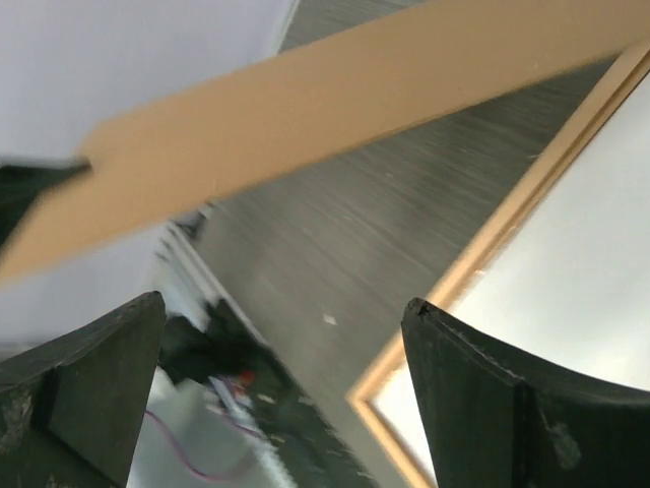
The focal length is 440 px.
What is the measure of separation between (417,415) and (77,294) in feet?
2.12

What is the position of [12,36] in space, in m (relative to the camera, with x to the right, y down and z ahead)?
(-0.390, -0.260, 0.516)

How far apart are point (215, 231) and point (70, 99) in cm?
28.8

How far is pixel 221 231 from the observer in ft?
2.34

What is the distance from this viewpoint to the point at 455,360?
10.2cm

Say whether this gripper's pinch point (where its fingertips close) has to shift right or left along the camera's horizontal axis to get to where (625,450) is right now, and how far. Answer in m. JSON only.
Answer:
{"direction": "right", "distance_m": 0.051}

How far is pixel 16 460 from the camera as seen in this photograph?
64 mm

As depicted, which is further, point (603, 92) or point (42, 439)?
point (603, 92)

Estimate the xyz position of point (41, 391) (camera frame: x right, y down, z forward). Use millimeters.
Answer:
(-48, 25, 70)

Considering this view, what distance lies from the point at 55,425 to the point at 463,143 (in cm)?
44.4

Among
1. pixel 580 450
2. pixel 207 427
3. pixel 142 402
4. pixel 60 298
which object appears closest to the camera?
pixel 580 450

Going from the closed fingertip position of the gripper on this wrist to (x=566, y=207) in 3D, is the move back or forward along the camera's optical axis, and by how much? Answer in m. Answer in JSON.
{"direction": "forward", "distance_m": 0.240}

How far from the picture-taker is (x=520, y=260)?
1.338 ft

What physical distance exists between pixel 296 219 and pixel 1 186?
36.4cm

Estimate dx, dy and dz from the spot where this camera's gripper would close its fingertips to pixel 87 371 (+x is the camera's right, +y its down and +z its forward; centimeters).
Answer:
(-3.5, 0.7, -6.1)

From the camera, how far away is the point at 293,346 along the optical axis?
584mm

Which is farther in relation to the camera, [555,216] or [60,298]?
[60,298]

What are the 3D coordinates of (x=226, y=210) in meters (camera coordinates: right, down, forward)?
(-0.161, -0.054, 0.711)

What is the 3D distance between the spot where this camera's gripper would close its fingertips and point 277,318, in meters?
0.47

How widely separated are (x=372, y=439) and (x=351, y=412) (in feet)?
0.12

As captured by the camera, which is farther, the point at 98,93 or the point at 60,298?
the point at 60,298

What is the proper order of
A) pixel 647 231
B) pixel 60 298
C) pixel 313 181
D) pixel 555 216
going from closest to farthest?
pixel 647 231 → pixel 555 216 → pixel 313 181 → pixel 60 298

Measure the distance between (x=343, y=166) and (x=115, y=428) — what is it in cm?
48.0

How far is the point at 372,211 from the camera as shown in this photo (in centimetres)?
52.0

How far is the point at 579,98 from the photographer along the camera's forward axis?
1.280ft

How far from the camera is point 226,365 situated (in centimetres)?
60.3

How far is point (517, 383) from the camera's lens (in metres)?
0.08
